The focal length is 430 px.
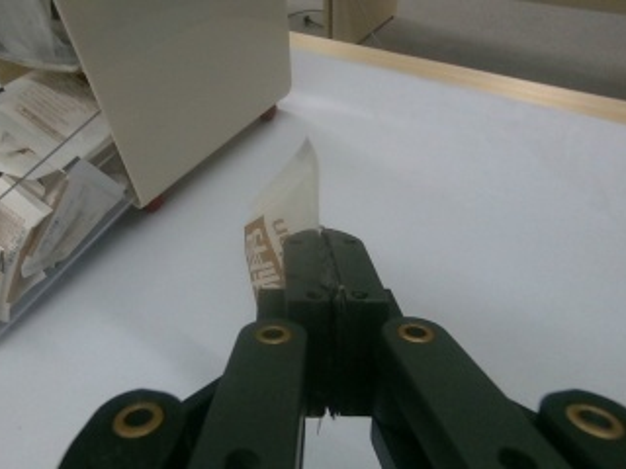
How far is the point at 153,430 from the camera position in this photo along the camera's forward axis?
0.171 feet

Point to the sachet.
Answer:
(284, 229)

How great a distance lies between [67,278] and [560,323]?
0.858 feet

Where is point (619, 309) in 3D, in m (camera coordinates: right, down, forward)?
(0.149, 0.037, 0.220)

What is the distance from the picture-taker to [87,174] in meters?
0.21

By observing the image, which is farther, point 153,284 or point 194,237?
point 194,237

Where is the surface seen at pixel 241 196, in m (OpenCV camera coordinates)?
(-0.047, -0.025, 0.277)

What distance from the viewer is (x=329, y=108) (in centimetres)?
34.4

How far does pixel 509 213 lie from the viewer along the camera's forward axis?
0.865 ft

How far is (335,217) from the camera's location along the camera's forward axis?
0.861 feet

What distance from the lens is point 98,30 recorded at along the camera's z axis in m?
0.18

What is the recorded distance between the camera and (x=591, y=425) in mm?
57

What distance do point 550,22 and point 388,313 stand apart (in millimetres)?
2183

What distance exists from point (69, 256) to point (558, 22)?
2157mm

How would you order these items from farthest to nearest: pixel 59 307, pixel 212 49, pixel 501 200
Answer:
pixel 501 200
pixel 212 49
pixel 59 307

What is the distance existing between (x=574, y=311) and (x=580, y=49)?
1.84m

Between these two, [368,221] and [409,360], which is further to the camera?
[368,221]

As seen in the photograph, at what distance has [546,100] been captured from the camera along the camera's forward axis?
0.36 meters
